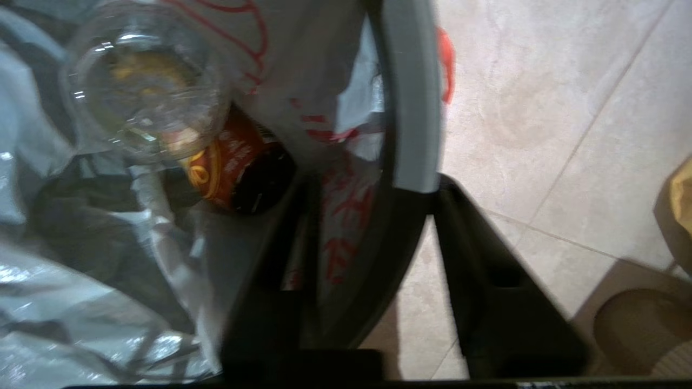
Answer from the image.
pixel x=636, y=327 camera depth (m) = 0.51
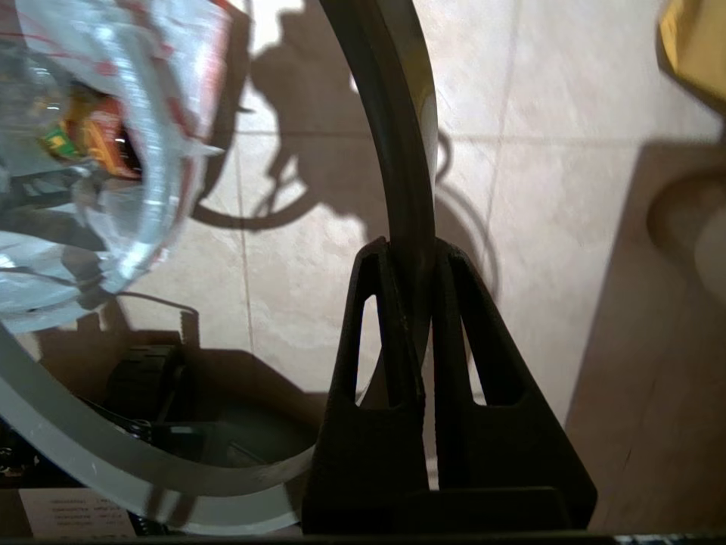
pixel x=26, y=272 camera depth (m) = 0.35
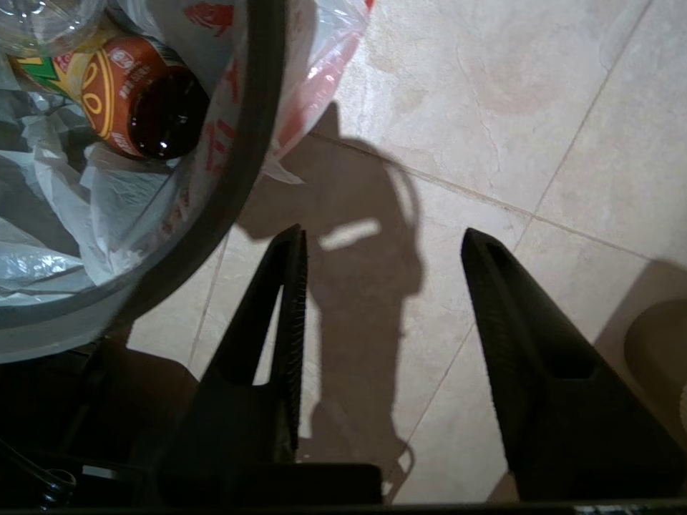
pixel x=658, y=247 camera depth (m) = 0.55
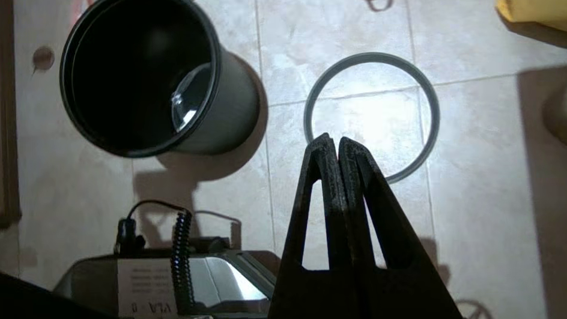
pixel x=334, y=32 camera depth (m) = 0.77
